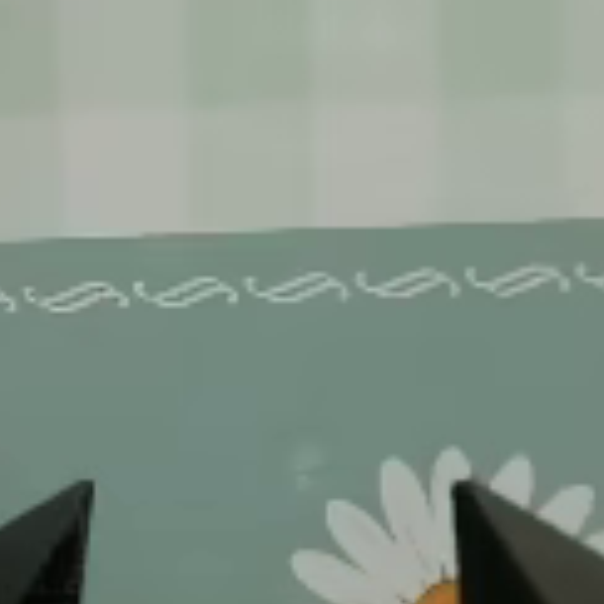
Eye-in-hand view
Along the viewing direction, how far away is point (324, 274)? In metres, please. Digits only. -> 0.370
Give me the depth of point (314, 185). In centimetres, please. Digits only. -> 36.8
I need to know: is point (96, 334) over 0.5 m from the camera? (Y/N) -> N
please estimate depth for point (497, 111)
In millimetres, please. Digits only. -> 370
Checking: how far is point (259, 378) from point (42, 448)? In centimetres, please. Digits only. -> 7.5
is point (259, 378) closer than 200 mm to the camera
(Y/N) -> N
